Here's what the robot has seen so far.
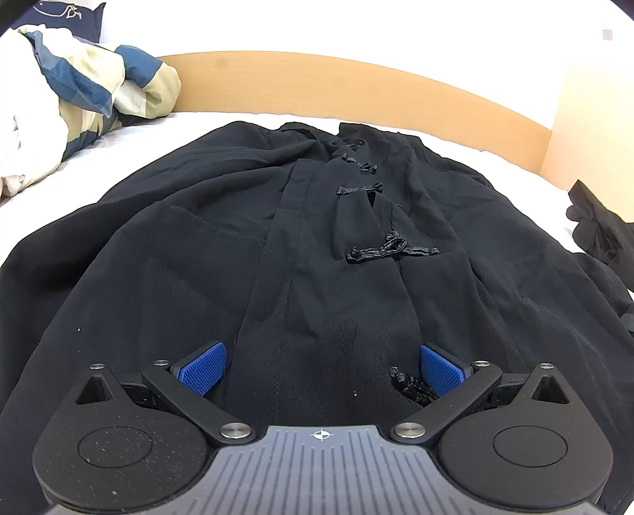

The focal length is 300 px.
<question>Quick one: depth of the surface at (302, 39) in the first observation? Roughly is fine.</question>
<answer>735 mm</answer>
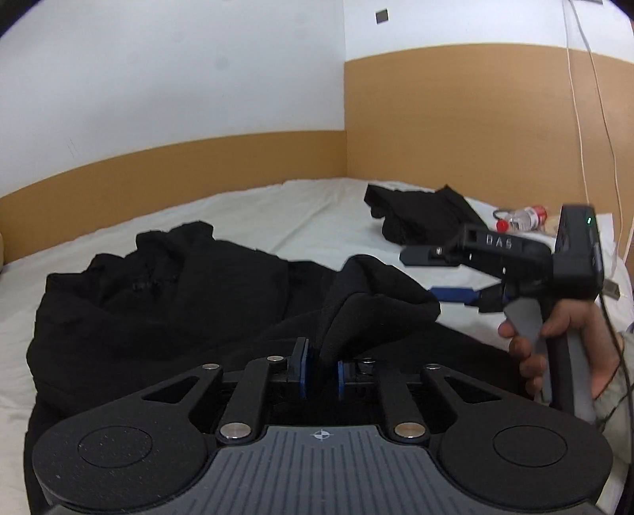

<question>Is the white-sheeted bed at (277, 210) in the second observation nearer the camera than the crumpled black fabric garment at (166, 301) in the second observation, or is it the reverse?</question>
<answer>The crumpled black fabric garment</answer>
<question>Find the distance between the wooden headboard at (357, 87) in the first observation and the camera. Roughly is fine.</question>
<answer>832 mm</answer>
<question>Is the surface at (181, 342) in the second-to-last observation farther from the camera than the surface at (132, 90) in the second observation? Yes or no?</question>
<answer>No</answer>
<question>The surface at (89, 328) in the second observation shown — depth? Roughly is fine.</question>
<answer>263 mm</answer>
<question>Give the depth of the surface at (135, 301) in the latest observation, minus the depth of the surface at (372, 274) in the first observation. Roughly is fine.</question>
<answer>173 mm</answer>
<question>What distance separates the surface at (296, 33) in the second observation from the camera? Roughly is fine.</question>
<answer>912 mm</answer>
